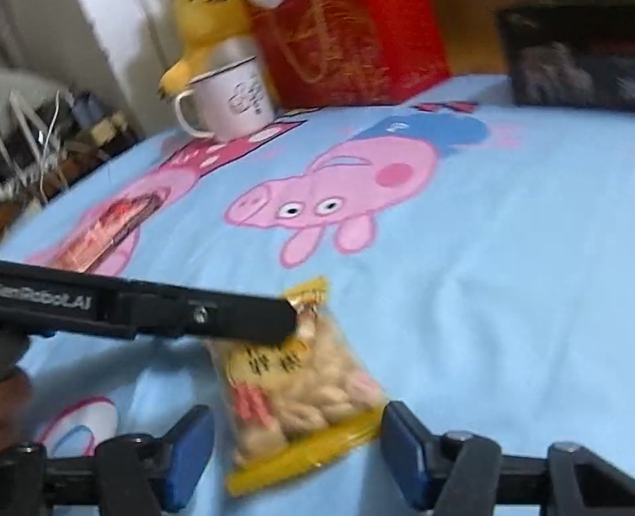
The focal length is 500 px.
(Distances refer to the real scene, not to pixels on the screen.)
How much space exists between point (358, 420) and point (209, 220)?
0.276 meters

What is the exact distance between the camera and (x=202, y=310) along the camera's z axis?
0.166 m

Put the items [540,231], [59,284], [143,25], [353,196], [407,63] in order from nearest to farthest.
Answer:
[59,284] < [540,231] < [353,196] < [407,63] < [143,25]

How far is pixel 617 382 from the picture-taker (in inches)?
6.19

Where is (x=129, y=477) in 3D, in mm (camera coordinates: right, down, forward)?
(-32, 37, 74)

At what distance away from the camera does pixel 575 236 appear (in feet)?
0.761

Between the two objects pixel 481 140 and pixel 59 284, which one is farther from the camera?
pixel 481 140

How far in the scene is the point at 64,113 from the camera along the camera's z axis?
76.4 cm

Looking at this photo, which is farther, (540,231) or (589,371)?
(540,231)

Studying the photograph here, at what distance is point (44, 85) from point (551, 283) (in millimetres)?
855

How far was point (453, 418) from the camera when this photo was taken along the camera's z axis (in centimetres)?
17.6

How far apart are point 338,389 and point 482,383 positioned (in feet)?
0.203

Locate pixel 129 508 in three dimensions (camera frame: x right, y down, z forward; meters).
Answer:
(-0.029, 0.038, 0.064)

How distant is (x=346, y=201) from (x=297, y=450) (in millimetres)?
218

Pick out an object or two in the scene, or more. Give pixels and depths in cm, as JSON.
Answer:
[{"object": "white mug", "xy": [227, 97], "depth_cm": 52.8}]

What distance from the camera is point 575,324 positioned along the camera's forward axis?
189 millimetres

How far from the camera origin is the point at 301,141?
47.6cm

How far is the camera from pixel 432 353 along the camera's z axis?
20.8cm
